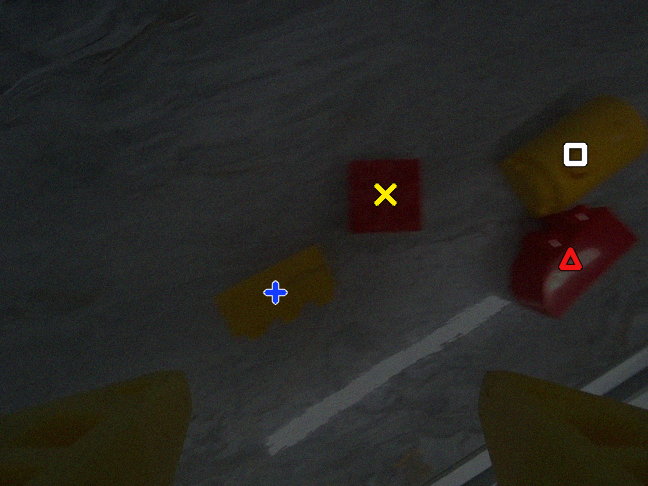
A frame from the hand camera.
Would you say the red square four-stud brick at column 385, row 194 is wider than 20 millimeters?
yes

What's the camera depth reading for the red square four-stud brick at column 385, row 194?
approximately 172 millimeters

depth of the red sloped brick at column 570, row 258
approximately 160 millimeters

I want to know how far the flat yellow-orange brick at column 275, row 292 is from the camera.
approximately 159 millimeters

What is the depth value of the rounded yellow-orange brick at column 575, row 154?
approximately 159 millimeters

